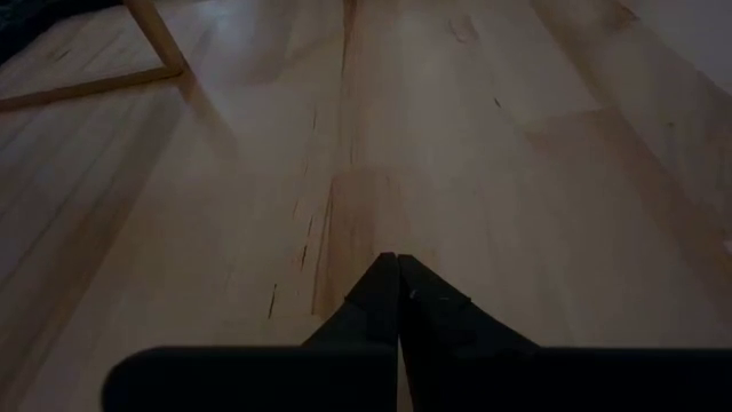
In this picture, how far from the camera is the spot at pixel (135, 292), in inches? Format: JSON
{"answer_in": 6.1}
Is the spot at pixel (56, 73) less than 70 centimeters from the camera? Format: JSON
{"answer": true}
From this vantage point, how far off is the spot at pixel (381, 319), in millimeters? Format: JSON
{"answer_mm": 67}
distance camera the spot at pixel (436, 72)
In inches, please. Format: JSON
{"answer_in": 8.8}
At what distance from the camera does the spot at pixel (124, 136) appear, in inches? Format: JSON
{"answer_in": 9.7}
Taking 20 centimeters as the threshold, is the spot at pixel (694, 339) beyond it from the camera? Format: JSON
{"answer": false}
